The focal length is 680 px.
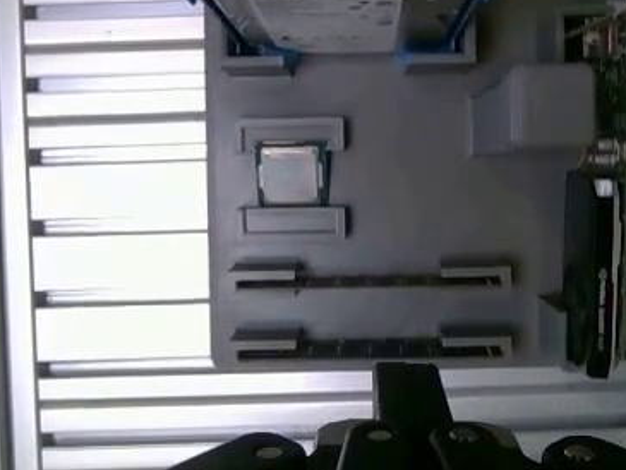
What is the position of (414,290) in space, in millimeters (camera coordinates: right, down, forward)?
(55, 29, 366)

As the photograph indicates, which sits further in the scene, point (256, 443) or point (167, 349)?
point (167, 349)

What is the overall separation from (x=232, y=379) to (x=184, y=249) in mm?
77

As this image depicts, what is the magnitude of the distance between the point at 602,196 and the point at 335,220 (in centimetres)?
13.6

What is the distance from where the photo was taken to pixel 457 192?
0.360 m

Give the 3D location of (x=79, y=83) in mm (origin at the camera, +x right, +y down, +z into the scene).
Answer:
(-128, -84, 375)

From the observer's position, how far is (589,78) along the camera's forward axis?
0.710 feet

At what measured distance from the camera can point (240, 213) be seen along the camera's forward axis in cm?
36.0

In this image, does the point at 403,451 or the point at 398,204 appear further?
the point at 398,204

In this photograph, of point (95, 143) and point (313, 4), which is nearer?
point (313, 4)

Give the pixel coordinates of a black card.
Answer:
(597, 273)

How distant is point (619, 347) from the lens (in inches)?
11.52

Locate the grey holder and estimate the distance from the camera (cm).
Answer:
(376,100), 35.8 cm

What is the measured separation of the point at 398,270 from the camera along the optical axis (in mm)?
366

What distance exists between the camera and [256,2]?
0.830ft

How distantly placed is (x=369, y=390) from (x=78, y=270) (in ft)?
0.572

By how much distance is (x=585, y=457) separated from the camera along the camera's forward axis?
4.18 inches

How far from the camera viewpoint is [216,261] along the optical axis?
372 mm

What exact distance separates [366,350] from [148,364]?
0.399ft

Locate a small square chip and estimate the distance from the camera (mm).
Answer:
(292, 174), 356 mm
